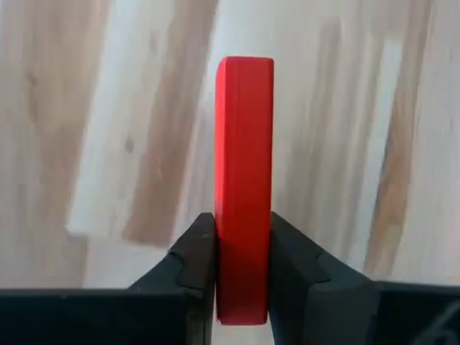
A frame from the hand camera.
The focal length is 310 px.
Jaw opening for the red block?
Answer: 1.5 cm
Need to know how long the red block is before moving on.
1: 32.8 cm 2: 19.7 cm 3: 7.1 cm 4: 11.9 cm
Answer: 3
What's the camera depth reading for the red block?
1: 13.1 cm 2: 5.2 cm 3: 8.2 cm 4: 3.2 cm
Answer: 3
